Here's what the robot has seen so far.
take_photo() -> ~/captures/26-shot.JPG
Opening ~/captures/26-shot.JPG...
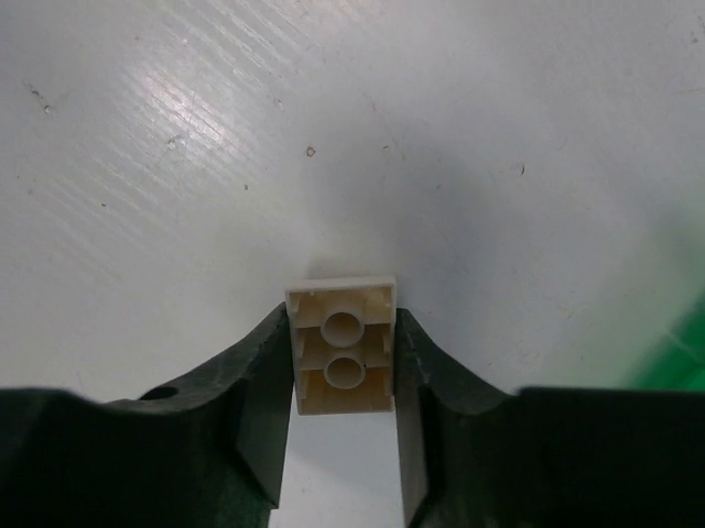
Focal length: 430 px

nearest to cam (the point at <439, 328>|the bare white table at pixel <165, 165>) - The bare white table at pixel <165, 165>
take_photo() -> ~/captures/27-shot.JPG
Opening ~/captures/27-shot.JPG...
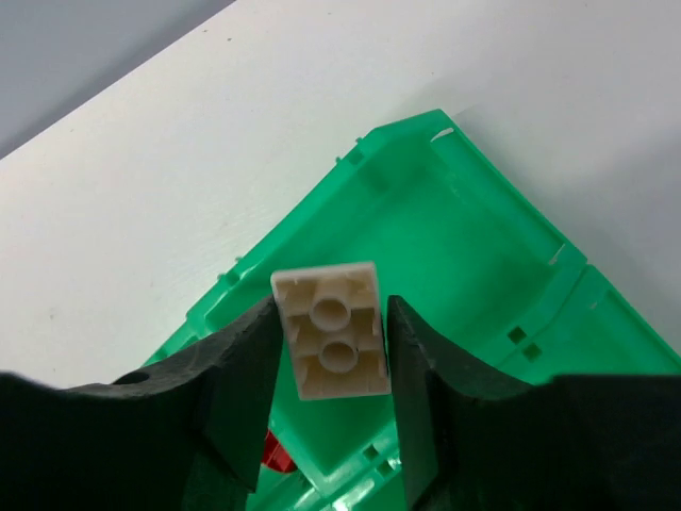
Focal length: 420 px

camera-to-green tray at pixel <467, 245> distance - 26.5 centimeters
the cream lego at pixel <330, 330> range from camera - 13.7 centimeters
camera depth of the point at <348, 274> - 13.7 centimeters
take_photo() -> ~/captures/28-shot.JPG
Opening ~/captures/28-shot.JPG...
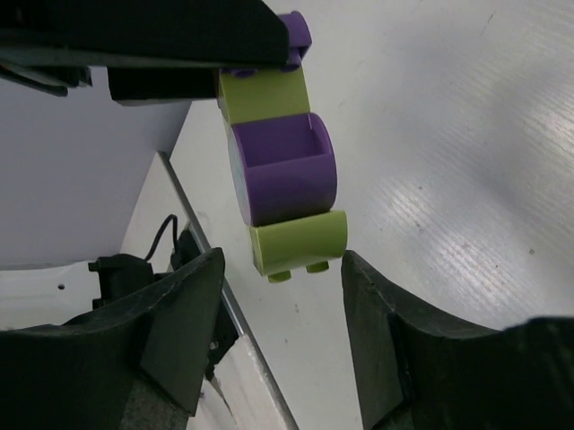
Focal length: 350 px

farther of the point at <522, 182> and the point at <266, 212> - The point at <522, 182>
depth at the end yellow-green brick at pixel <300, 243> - 12.2 centimeters
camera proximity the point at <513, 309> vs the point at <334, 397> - The point at <513, 309>
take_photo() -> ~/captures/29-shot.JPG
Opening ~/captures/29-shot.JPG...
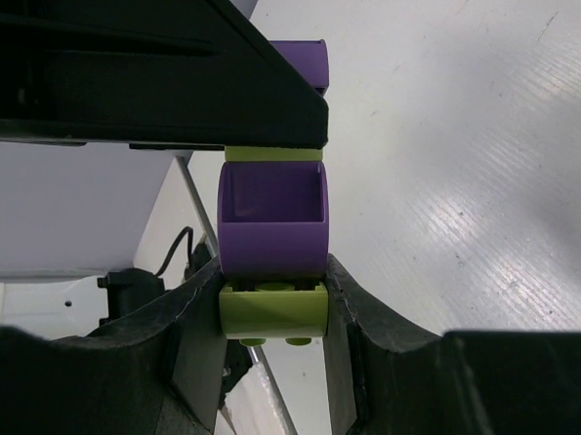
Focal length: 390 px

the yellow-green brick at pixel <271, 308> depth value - 11.3 centimeters
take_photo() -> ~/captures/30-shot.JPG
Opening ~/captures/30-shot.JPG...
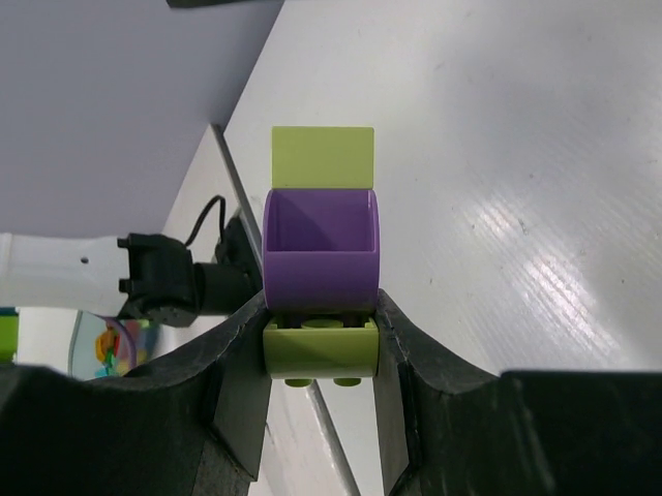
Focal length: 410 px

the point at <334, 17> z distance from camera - 41.6 centimeters
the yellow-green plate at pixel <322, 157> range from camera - 12.5 centimeters
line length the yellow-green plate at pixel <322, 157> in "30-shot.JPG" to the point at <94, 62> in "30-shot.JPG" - 54.5 centimeters
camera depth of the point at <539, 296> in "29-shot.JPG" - 21.7 centimeters
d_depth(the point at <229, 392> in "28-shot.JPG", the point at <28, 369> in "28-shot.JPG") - 39.8 centimeters
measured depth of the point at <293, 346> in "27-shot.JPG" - 14.1 centimeters
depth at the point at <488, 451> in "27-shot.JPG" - 5.1 centimeters
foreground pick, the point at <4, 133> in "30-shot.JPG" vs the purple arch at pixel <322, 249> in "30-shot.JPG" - The purple arch at pixel <322, 249> in "30-shot.JPG"
